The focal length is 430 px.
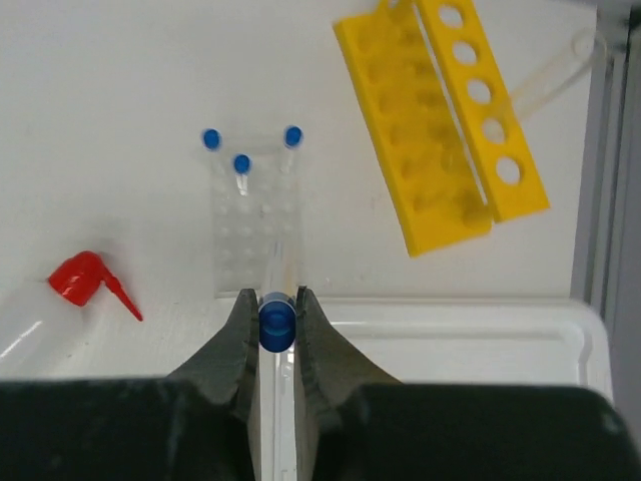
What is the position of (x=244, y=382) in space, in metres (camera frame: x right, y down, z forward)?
(-0.013, 0.025, 0.074)

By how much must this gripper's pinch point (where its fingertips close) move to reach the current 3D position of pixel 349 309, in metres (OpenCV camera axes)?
(0.037, 0.039, 0.219)

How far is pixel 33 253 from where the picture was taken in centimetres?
34.8

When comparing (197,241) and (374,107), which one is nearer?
(197,241)

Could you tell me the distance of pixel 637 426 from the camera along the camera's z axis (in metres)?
0.387

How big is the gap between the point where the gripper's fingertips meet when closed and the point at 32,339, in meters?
0.247

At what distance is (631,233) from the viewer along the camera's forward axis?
0.455m

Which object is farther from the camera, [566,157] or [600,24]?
[600,24]

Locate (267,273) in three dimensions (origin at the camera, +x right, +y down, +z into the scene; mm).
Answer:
(-46, 28, 373)

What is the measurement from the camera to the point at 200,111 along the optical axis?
39.0cm

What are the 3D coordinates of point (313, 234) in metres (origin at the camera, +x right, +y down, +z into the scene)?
(-0.007, -0.005, 0.387)

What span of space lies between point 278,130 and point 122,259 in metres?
0.180

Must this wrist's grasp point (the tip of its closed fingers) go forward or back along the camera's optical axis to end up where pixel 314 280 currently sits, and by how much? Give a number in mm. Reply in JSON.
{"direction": "forward", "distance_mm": 231}

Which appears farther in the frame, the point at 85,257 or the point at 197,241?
the point at 197,241

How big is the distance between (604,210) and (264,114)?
0.353m

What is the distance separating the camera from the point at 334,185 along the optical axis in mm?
397

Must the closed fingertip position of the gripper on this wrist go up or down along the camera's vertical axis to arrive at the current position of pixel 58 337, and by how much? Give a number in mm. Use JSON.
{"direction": "down", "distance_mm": 53}

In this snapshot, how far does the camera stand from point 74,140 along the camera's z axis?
1.209 ft

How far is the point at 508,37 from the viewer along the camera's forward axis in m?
0.450

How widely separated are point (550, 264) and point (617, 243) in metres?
0.099

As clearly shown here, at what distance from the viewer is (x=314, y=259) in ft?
1.257

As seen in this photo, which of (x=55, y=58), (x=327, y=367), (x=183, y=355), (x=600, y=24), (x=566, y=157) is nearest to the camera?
(x=327, y=367)

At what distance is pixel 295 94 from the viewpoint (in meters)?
0.406

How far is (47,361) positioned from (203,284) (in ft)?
0.436

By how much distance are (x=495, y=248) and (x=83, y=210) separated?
37.0 centimetres

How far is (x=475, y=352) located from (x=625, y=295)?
0.573 feet

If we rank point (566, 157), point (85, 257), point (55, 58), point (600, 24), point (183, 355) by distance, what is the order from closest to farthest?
point (85, 257)
point (183, 355)
point (55, 58)
point (566, 157)
point (600, 24)
